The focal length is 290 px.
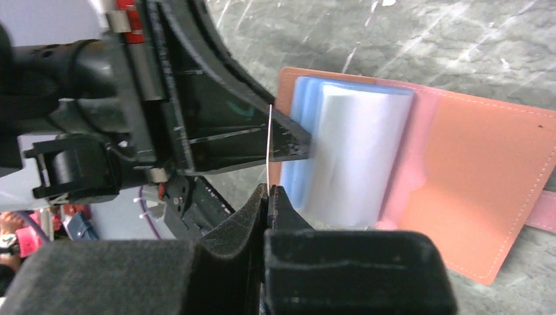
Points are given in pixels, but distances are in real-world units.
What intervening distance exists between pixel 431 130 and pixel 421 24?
0.237 feet

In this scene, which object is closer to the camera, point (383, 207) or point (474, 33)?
point (474, 33)

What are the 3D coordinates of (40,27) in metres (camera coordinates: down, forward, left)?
(-0.218, 0.480, 0.414)

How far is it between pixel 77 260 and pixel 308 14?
25.5cm

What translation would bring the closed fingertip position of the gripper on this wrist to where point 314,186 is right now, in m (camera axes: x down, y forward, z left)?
(0.002, 0.039, -0.026)

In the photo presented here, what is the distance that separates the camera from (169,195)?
16.86 inches

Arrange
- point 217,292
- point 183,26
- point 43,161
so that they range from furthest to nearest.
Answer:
point 43,161 → point 183,26 → point 217,292

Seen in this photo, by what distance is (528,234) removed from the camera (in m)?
0.17

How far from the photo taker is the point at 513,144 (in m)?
0.16

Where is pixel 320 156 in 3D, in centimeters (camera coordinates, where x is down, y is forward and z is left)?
(0.0, 18.0, -2.4)

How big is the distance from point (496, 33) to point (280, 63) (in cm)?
16.7

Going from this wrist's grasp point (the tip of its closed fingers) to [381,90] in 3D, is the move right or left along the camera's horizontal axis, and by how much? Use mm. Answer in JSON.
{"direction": "right", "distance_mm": 64}

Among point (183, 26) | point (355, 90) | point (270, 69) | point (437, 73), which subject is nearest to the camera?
point (183, 26)

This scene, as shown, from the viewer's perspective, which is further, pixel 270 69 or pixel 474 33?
pixel 270 69

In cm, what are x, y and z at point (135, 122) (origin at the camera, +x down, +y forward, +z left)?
(-1.8, 15.0, 7.9)

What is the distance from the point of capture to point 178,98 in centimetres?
15.3

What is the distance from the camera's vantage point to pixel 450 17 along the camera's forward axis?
178 mm

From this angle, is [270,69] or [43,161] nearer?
[270,69]

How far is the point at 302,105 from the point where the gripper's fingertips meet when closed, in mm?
58

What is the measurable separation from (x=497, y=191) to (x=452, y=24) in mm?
106

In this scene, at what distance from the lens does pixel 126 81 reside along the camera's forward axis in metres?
0.14

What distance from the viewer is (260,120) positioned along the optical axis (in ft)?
0.57

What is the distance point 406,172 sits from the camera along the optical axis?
0.19 m

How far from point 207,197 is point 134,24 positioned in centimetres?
27.0

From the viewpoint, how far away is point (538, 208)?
0.528 ft

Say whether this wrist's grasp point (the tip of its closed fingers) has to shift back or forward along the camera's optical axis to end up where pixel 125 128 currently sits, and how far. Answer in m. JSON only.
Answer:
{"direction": "forward", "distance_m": 0.020}

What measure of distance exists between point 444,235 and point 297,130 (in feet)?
0.38
